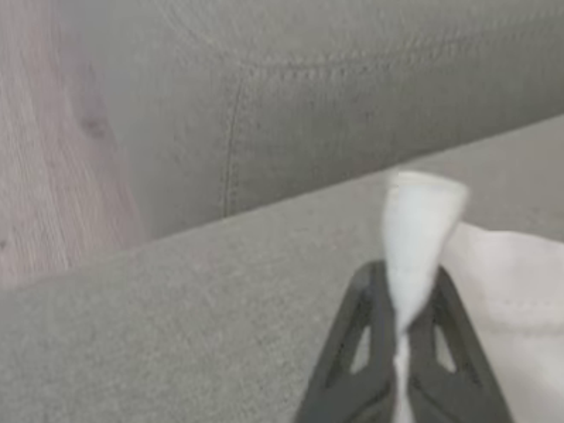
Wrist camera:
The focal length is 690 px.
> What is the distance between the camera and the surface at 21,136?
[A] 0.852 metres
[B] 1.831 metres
[A] 0.852 metres
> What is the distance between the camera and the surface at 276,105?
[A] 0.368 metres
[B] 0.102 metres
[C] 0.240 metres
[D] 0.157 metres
[A] 0.368 metres
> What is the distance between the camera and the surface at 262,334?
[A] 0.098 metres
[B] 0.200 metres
[B] 0.200 metres
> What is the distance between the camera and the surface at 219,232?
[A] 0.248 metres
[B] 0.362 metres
[A] 0.248 metres
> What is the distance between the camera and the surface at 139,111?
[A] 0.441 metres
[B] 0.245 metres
[A] 0.441 metres
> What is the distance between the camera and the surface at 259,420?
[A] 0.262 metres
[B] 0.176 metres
[B] 0.176 metres
